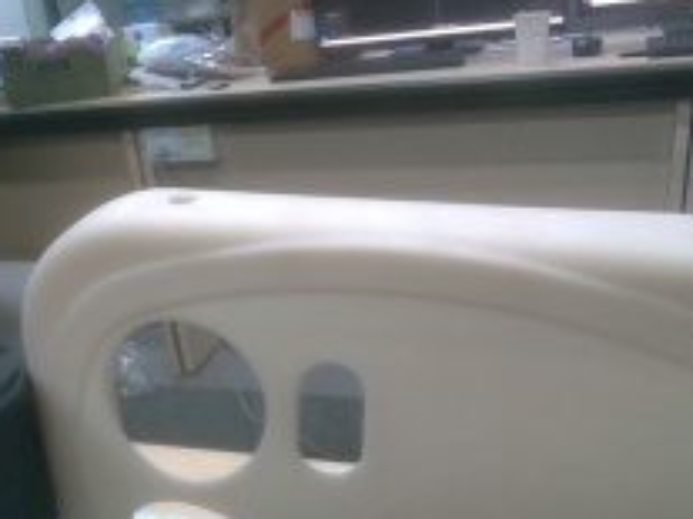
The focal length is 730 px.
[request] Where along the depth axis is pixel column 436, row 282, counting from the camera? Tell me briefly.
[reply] 0.07 metres.
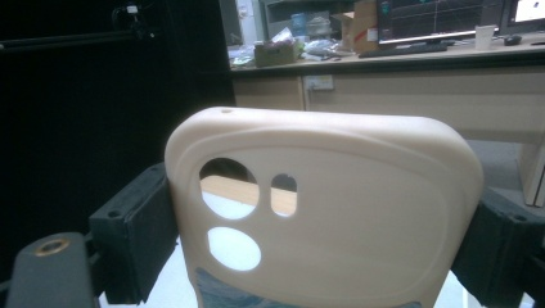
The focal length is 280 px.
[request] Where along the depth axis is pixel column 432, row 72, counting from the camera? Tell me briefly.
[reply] 1.34 metres.
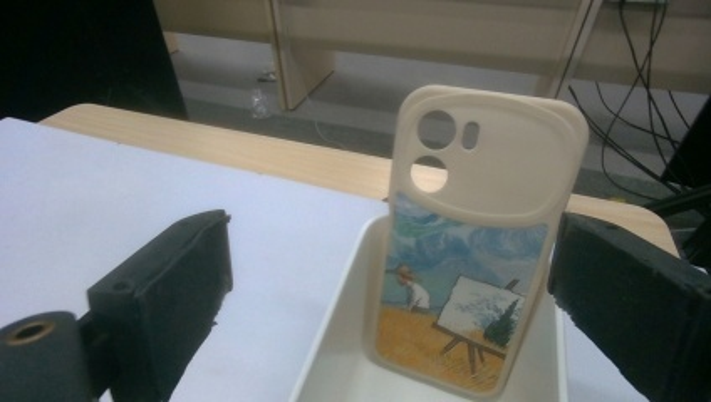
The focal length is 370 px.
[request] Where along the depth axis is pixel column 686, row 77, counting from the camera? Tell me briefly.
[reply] 1.21 metres.
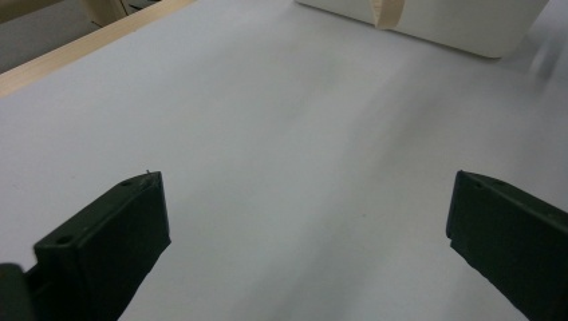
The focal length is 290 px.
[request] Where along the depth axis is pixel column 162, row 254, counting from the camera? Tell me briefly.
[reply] 0.18 metres.
